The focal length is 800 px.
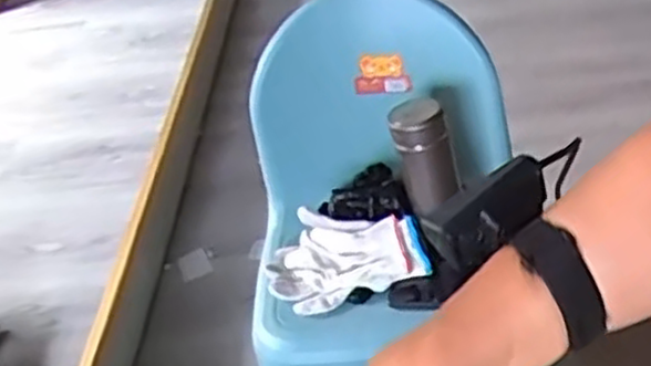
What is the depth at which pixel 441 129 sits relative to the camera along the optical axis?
0.850 meters

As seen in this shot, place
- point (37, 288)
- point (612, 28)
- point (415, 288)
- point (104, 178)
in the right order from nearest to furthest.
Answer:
point (415, 288) → point (37, 288) → point (104, 178) → point (612, 28)

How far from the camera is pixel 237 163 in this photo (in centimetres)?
159.1

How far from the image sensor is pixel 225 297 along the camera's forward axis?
138.3 cm

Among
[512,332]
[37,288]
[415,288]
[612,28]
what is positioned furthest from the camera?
[612,28]

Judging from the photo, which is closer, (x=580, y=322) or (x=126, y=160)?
(x=580, y=322)

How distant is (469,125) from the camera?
0.957 meters

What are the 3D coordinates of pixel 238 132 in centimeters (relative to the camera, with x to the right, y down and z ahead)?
(-15.8, -9.7, 164.5)

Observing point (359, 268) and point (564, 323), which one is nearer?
point (564, 323)

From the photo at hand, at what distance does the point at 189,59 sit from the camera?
1.660 m

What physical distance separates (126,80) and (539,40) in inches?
34.83

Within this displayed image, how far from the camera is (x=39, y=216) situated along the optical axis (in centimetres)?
135.6

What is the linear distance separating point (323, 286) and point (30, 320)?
1.624 feet

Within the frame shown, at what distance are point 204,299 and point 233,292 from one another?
0.047 meters

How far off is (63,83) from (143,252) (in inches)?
17.07

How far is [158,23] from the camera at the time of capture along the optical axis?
1.806 m

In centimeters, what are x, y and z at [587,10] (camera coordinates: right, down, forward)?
(64.9, -43.3, 194.4)

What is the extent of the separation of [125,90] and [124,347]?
545 millimetres

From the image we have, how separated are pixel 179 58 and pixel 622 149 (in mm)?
1422

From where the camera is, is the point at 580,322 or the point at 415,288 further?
the point at 415,288

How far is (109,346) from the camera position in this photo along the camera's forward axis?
1.239 m

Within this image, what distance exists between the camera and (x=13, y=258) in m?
1.298

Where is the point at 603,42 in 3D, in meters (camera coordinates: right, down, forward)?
(0.643, -0.331, 1.803)
